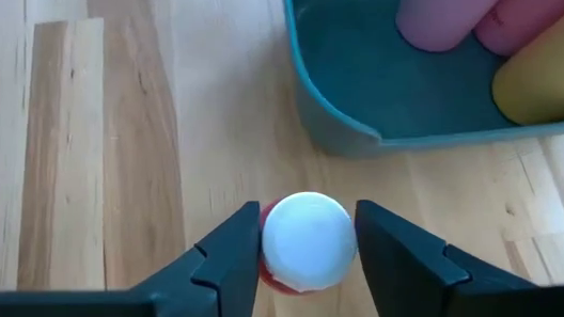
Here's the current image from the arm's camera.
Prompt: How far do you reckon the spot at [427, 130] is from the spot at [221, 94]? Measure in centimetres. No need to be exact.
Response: 13cm

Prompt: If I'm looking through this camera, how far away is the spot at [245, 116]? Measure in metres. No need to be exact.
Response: 0.21m

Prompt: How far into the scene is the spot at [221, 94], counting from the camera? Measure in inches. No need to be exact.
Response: 8in

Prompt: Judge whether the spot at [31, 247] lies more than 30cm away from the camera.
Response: no

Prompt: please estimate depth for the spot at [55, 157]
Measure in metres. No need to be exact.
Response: 0.20m

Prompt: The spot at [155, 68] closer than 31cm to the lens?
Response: yes

